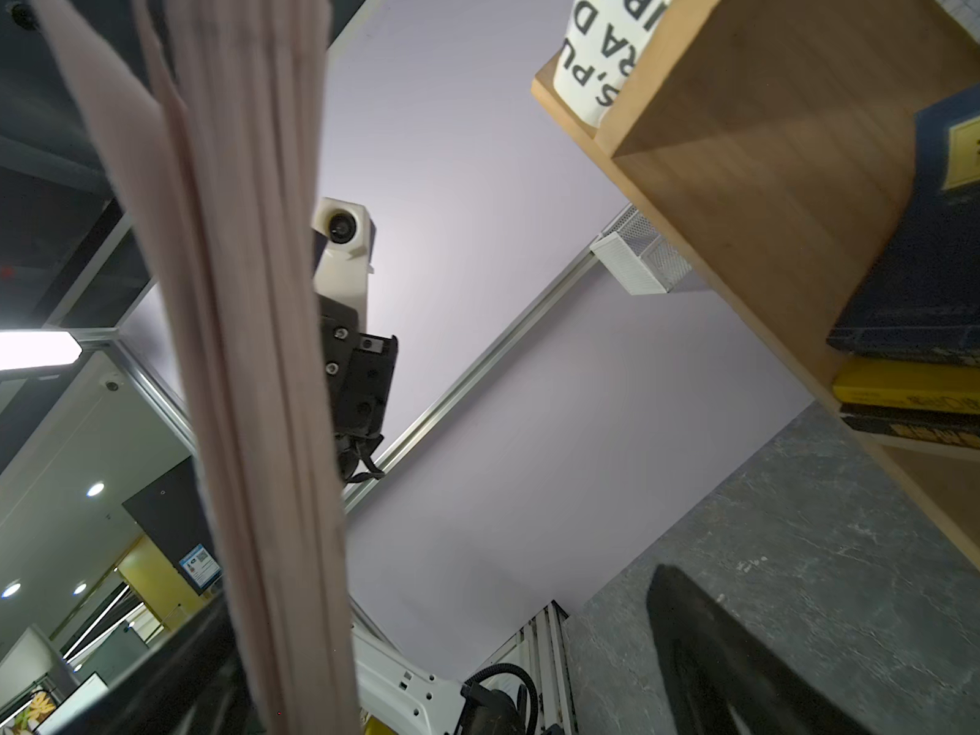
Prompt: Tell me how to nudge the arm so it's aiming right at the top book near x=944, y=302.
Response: 22 centimeters right; 2 centimeters up

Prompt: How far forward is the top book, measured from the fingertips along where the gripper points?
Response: Approximately 11 centimeters

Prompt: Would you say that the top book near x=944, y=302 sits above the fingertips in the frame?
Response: Yes

